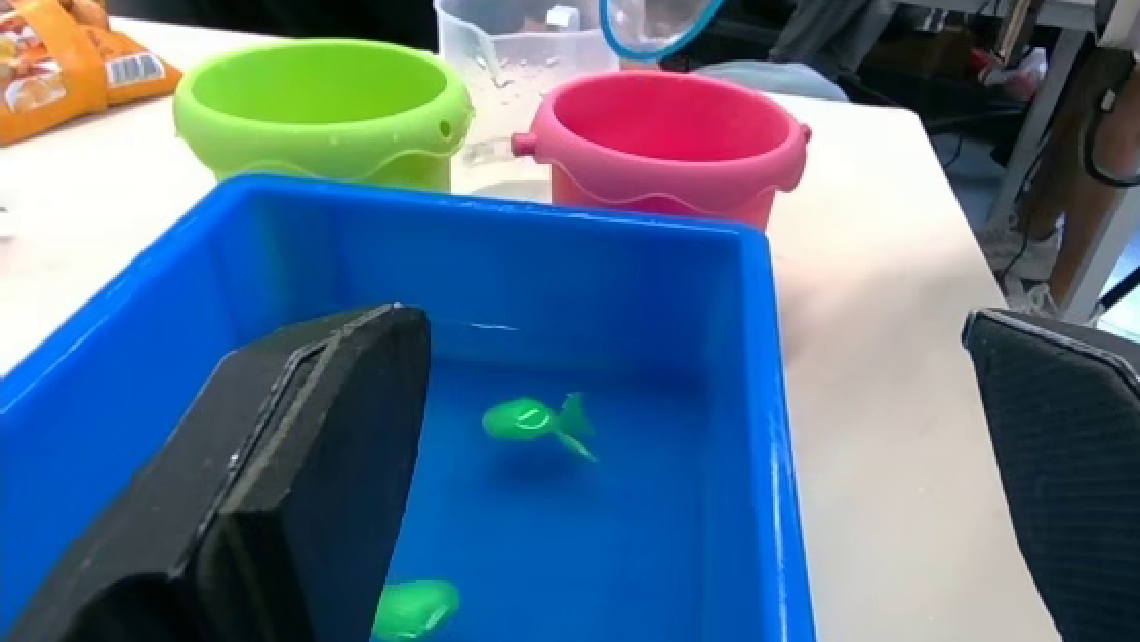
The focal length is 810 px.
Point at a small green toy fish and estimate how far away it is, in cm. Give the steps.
Location: (521, 417)
Opposite edges: (494, 406), (592, 429)
Size in pixels = sqrt((592 - 494)**2 + (429 - 406)**2) = 101 px
True size ~ 3.5 cm
Depth = focal length * true size / size in pixels = 810 * 3.5 / 101 = 28.1 cm
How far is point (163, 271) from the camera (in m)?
0.24
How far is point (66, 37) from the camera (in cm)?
47.1
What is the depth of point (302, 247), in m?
0.29
